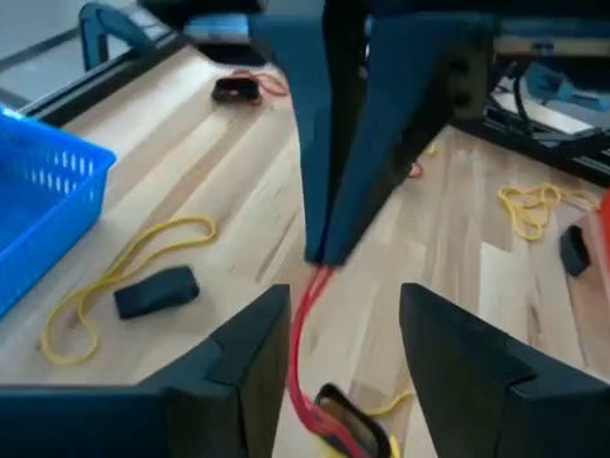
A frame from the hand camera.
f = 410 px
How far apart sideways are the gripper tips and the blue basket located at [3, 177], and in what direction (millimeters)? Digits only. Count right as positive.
-250
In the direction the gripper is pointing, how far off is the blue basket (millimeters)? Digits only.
212
